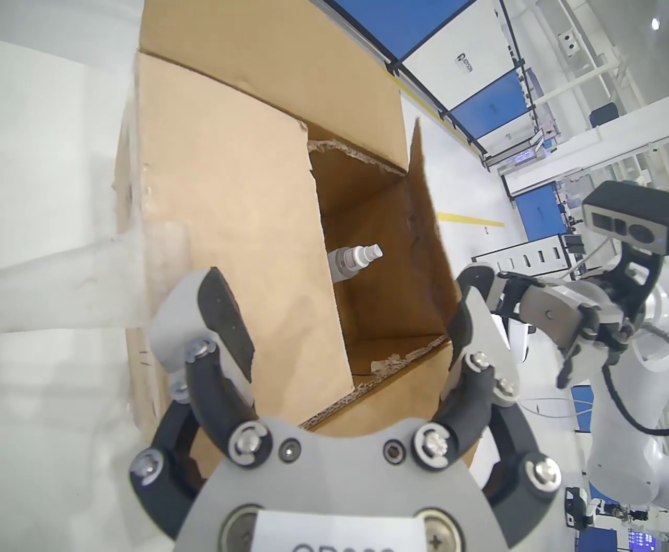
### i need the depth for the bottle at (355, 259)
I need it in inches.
10.9 inches

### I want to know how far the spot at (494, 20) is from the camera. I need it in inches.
82.5 inches

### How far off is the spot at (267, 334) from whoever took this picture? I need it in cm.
15.1 centimetres

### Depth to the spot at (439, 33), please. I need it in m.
2.199 metres

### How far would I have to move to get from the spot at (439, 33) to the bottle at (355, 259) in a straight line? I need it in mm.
3112 millimetres

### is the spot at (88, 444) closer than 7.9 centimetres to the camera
no

